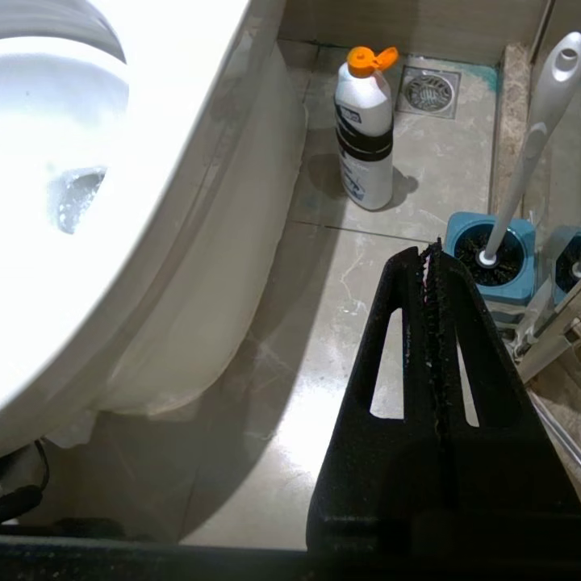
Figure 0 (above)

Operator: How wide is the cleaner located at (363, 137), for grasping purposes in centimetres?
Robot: About 6.9 centimetres
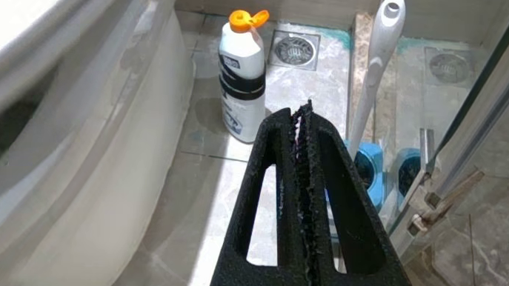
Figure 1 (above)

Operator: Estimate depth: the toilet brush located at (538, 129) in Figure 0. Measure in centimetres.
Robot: About 37.2 centimetres
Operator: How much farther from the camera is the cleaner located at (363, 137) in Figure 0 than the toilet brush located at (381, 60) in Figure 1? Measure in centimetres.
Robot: 17.2 centimetres
